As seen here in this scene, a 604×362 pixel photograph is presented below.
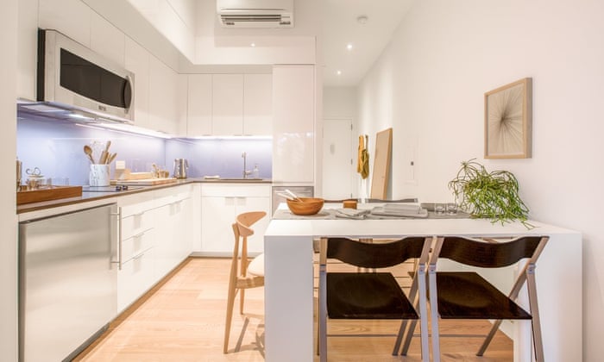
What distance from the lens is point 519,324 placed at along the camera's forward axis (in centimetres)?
161

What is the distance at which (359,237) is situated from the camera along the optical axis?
58.9 inches

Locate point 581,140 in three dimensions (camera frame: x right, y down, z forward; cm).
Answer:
(133, -19, 156)

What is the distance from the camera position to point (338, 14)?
4270mm

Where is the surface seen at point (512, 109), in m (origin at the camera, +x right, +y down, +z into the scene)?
(1.30, -0.44, 2.03)

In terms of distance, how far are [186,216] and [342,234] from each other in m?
2.74

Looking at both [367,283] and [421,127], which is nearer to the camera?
[367,283]

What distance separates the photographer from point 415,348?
2.07m

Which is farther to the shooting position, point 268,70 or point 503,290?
point 268,70

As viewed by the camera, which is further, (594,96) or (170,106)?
(170,106)

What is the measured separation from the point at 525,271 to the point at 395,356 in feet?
3.00

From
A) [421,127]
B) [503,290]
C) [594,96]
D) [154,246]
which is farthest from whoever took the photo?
[421,127]

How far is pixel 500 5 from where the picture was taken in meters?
2.15

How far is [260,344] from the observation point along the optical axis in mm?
2121

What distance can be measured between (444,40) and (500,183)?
5.40 feet

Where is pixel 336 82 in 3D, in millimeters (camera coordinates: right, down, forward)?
(812, -2295, 7645)

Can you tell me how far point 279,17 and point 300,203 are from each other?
2.65 meters

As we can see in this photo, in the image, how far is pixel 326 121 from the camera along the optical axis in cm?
803

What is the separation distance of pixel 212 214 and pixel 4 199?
8.44 feet

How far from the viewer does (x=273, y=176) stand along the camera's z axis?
4.03 meters

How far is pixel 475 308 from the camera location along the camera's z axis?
147cm

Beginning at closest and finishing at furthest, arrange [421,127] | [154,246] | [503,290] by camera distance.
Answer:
1. [503,290]
2. [154,246]
3. [421,127]

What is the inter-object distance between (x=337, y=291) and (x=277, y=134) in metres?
2.65
